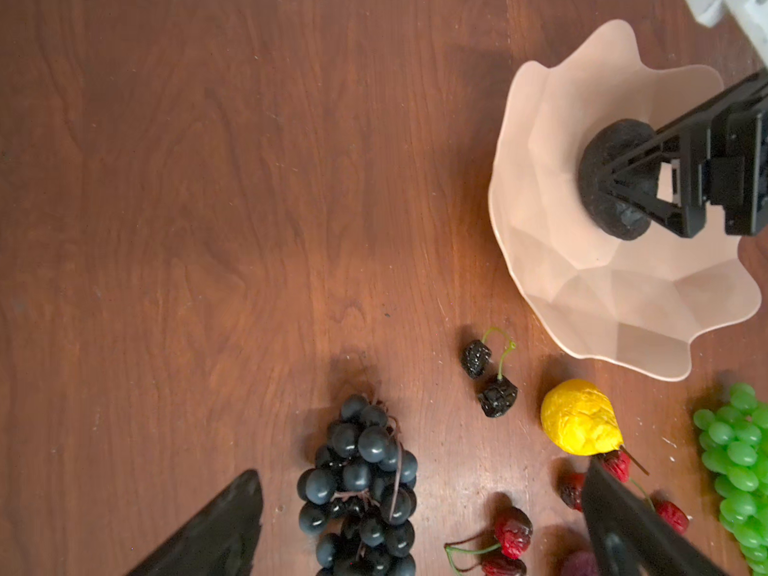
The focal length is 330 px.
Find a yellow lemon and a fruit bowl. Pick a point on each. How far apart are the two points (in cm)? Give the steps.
Yellow lemon: pixel (579, 419), depth ≈ 24.7 cm
Fruit bowl: pixel (624, 302), depth ≈ 28.3 cm
Gap across the image ≈ 10.0 cm
Depth gap = 28.3 - 24.7 = 3.6 cm
Straight-line distance = sqrt(gap across the image^2 + depth gap^2) = sqrt(10.0^2 + 3.6^2) = 10.6 cm
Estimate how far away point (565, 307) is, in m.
0.269
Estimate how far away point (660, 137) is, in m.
0.223
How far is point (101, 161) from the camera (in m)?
0.228
